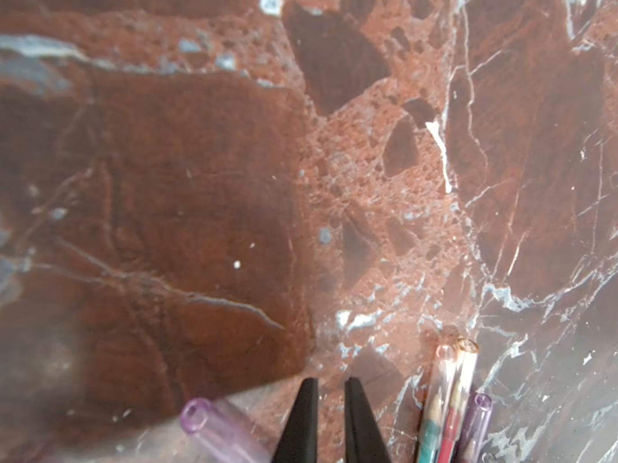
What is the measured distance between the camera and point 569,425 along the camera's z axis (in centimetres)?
23.3

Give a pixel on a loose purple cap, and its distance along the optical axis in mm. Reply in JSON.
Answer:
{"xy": [222, 439], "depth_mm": 100}

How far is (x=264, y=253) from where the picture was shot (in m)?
0.088

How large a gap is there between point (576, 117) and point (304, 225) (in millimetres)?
138

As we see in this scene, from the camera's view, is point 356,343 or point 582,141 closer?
point 356,343

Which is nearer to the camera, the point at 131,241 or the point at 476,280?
the point at 131,241

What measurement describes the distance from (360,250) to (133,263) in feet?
0.211

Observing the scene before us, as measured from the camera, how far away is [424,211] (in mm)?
108

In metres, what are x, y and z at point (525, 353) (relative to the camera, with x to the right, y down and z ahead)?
(0.126, 0.066, 0.170)

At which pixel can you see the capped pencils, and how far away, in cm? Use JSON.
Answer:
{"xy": [432, 426], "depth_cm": 13.6}

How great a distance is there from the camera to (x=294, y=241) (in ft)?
0.298

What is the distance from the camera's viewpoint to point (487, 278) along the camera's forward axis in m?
0.135

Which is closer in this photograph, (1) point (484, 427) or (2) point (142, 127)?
(2) point (142, 127)

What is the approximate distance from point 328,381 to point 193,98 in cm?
9.6

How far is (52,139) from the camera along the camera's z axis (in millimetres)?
64

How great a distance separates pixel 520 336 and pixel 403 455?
0.087m

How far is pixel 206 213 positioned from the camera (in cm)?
7.9

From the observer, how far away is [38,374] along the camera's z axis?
7.5cm

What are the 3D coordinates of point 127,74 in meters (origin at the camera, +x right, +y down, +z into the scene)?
(-0.037, -0.031, 0.065)
